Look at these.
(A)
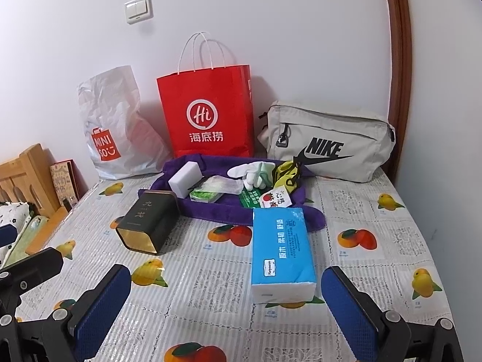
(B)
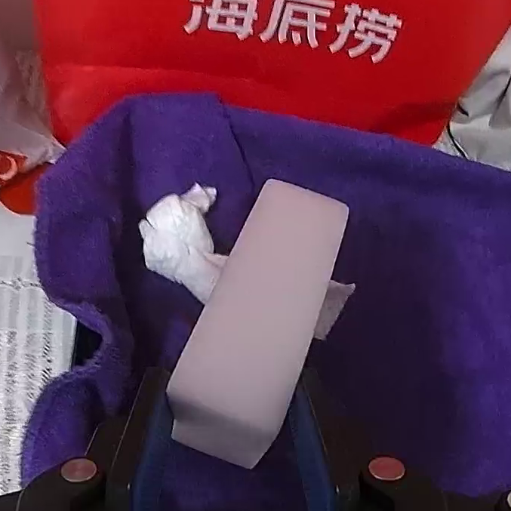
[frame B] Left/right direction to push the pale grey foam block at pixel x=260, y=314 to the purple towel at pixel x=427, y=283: right.
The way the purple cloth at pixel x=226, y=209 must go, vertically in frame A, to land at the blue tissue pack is down.
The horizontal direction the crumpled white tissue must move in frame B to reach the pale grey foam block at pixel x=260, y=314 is right.
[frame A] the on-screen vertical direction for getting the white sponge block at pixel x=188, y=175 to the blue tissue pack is down
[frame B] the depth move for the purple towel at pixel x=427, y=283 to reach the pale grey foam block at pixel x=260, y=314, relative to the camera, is closer
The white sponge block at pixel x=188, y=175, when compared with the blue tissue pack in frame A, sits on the left.
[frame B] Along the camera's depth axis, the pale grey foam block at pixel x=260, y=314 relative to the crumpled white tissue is closer.
